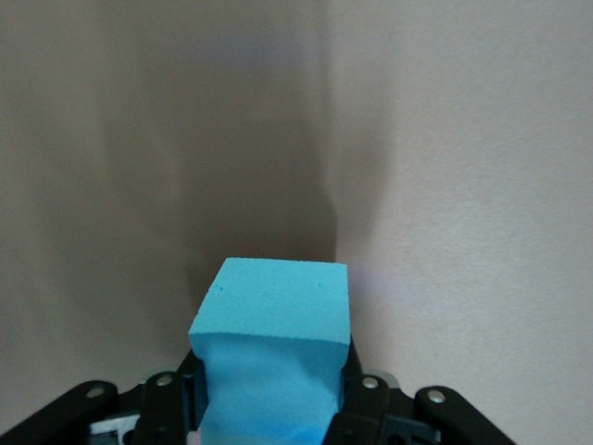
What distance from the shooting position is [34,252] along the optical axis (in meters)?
0.232

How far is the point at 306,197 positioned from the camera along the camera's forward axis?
7.28 inches

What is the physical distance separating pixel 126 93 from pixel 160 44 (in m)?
0.031

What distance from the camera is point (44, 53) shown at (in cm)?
18.3

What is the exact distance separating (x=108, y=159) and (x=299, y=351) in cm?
15.2

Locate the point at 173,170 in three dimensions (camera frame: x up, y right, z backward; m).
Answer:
(0.030, -0.068, -0.193)

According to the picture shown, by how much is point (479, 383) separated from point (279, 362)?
142 mm

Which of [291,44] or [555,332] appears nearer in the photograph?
[291,44]

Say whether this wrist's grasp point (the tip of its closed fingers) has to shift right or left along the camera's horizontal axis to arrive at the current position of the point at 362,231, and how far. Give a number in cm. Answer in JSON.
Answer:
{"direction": "right", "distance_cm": 4.3}

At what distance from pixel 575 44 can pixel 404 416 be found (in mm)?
155

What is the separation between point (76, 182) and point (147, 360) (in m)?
0.127

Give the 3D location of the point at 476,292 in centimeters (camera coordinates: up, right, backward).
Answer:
(-3.4, 9.2, -18.6)

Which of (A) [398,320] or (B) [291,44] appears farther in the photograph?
(A) [398,320]

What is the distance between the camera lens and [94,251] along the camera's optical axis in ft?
0.731

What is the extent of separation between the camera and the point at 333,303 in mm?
140

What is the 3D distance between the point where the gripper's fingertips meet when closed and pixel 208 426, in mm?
39

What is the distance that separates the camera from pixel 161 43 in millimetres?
171

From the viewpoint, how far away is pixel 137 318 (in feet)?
0.773

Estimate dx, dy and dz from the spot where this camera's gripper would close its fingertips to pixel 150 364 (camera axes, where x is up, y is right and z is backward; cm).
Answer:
(-3.4, -9.3, -8.4)

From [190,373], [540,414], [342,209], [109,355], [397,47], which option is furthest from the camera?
[109,355]

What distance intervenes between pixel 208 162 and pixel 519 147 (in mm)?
148

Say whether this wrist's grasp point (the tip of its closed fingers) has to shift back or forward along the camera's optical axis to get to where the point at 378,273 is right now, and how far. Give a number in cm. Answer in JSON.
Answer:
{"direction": "forward", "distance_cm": 2.8}

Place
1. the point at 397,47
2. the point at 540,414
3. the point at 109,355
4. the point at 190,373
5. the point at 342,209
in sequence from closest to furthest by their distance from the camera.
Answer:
the point at 190,373 < the point at 397,47 < the point at 342,209 < the point at 540,414 < the point at 109,355

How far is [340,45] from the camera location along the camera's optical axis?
0.516 feet

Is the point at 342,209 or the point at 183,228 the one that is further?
the point at 183,228

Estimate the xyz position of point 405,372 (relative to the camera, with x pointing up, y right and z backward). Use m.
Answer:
(-0.086, 0.063, -0.211)

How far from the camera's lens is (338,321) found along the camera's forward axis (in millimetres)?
130
